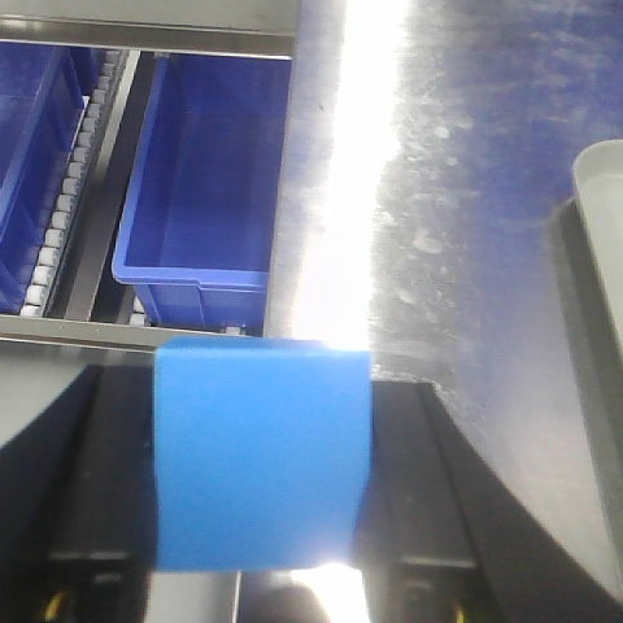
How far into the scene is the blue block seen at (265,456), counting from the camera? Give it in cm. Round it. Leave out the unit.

10

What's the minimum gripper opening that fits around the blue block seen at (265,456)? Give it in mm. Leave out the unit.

32

